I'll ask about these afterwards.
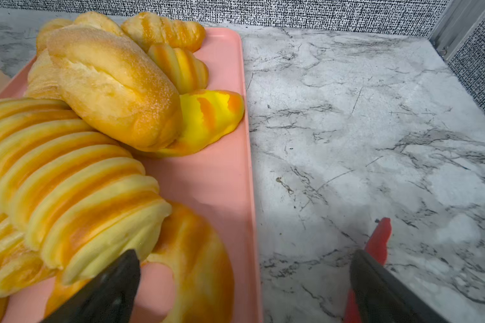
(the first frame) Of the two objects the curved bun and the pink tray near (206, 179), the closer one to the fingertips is the pink tray.
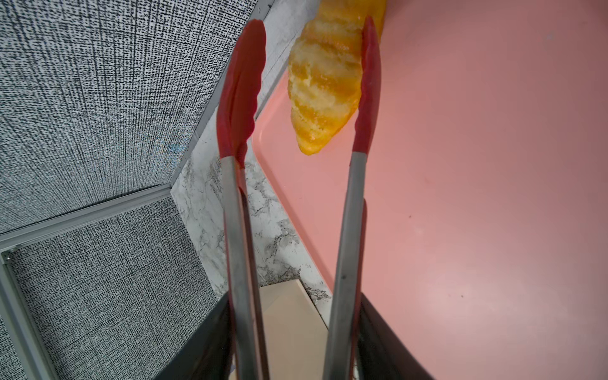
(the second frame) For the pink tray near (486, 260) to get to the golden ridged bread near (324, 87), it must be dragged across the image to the left.
